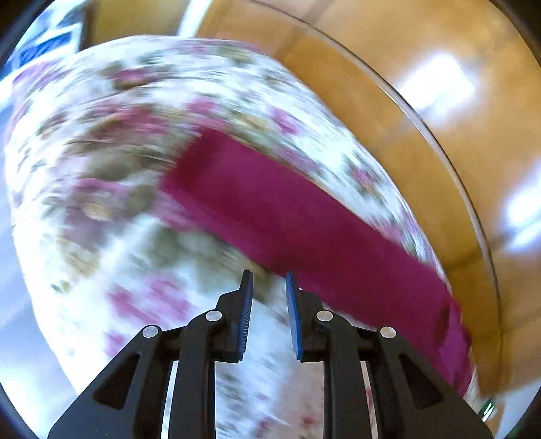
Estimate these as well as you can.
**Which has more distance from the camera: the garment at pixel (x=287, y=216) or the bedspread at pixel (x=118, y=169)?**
the garment

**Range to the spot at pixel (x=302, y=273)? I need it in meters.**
approximately 0.168 m

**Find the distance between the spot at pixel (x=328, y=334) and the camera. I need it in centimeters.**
approximately 6.6 cm

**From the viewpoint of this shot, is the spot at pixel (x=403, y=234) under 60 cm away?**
yes

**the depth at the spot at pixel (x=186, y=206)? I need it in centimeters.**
approximately 14.4 cm

